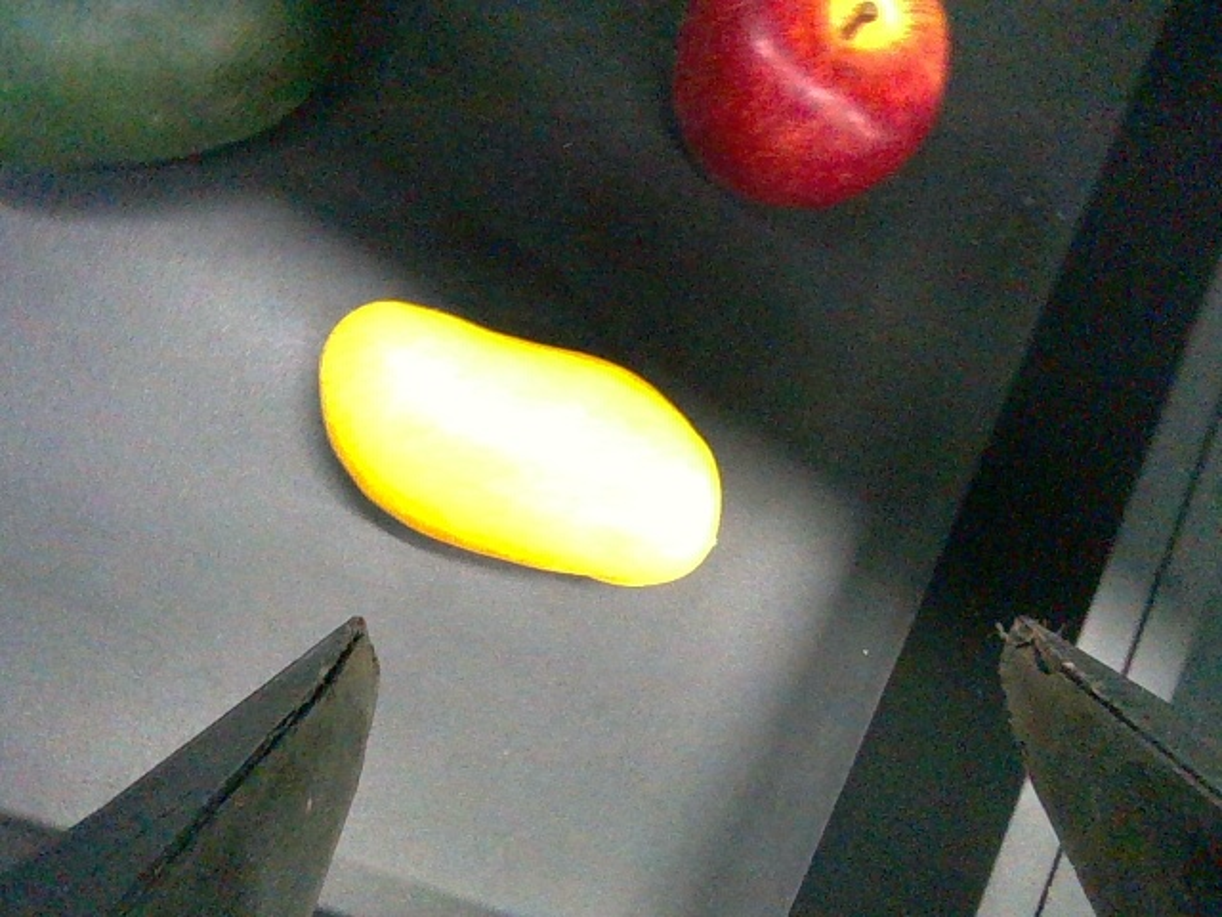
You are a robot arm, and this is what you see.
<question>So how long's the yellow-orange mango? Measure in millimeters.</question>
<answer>113</answer>
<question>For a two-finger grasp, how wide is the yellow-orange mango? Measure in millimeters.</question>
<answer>59</answer>
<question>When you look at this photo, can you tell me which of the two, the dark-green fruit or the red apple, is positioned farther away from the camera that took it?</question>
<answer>red apple</answer>
